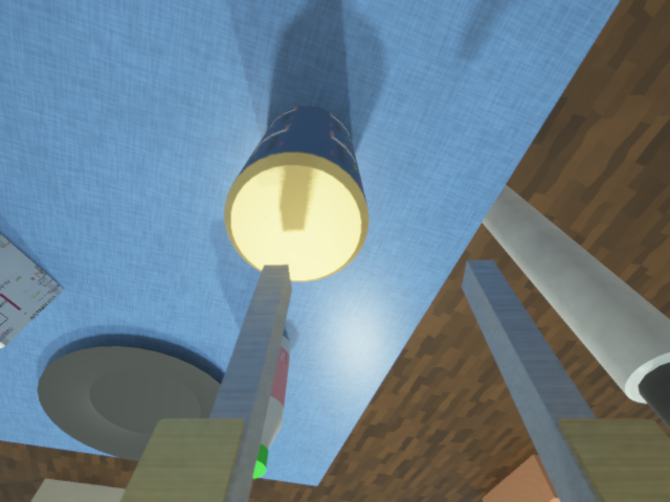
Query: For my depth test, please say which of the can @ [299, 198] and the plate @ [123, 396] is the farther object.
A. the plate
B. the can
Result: A
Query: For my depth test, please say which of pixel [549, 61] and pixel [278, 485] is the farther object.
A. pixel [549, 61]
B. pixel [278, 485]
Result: B
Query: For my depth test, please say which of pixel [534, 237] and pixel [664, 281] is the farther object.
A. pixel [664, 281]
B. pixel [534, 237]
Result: A
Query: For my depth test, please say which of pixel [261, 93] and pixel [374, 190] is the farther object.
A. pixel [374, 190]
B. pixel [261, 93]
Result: A
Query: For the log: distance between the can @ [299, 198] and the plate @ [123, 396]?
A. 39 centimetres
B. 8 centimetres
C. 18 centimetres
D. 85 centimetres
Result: A
